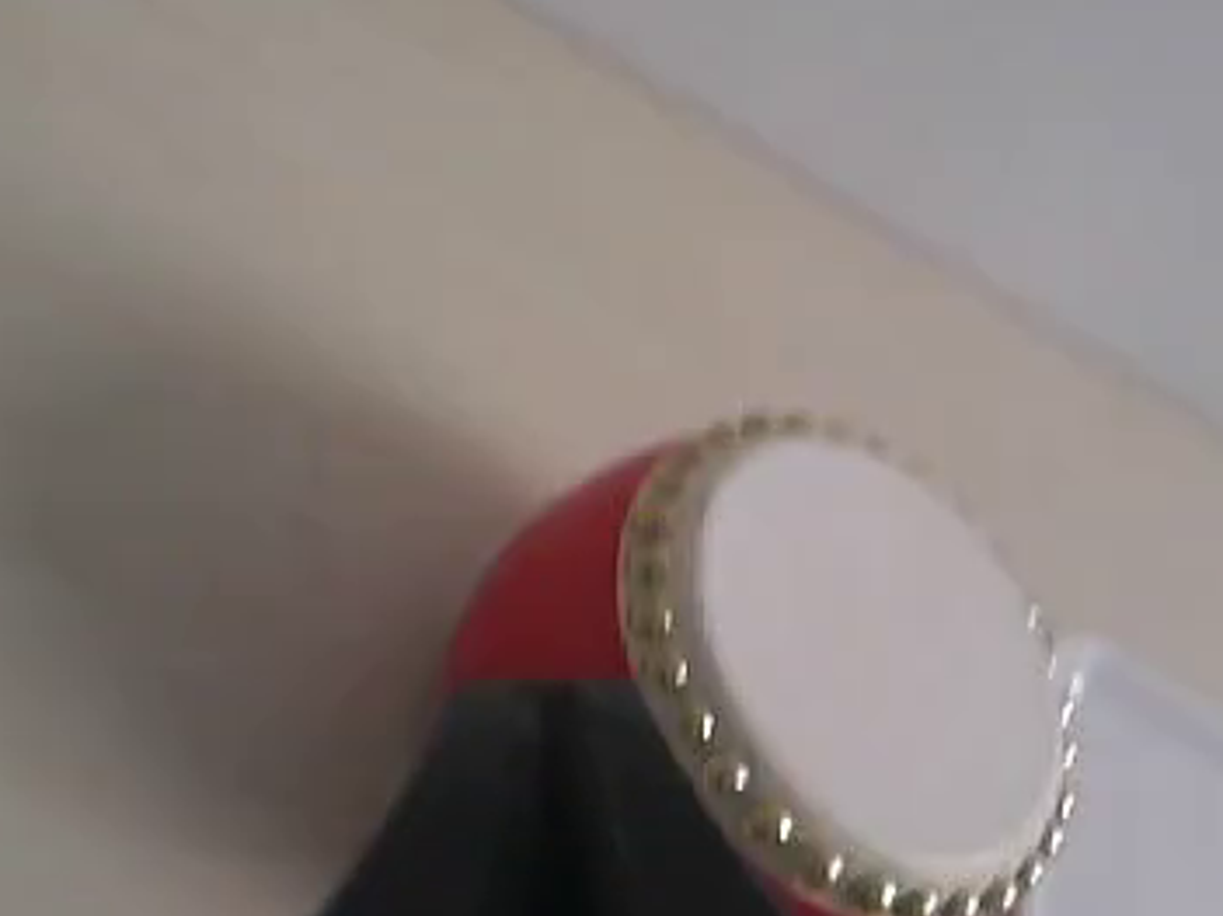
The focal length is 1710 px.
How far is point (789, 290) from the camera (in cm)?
59.0
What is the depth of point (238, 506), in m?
0.428
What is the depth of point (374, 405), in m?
0.467
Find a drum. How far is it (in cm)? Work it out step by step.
Location: (837, 656)
Edge pixels: (572, 492), (1055, 853)
Apparent size = √((1055 - 572)² + (853 - 492)²) = 603 px
Actual size ≈ 12.7 cm
Distance from the camera = focal length × actual size / apparent size = 1710 × 12.7 / 603 = 36.0 cm
